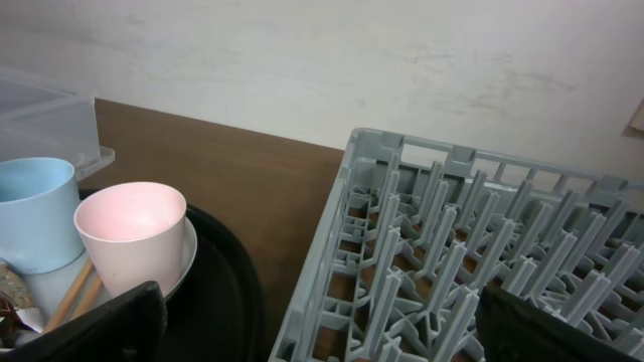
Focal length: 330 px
> The small pink cup is to the right of the end effector, true? Reply YES or NO.
NO
> What's the camera's distance to the small pink cup? Report lengths in inches.
About 10.9 in
